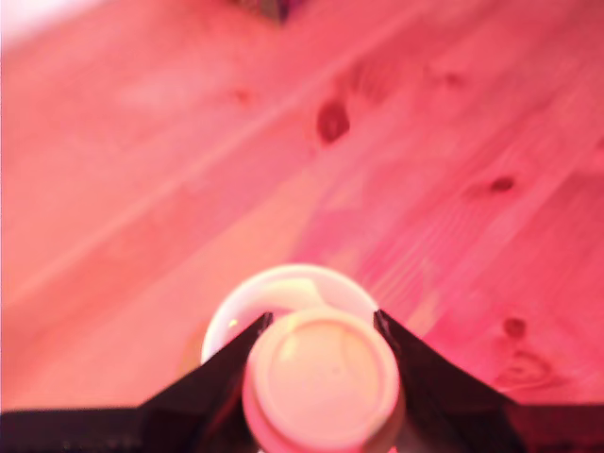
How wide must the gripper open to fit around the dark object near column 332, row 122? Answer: Just about 2.8cm.
